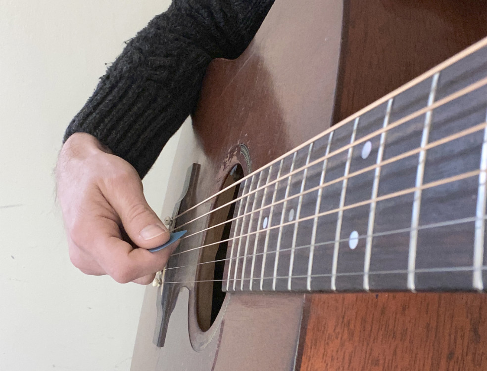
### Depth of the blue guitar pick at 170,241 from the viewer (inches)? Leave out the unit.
13.8

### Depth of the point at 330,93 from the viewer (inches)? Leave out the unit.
10.4

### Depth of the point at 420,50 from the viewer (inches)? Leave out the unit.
10.9

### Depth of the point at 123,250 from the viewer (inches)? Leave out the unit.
13.5

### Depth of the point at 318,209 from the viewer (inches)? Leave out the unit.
9.1

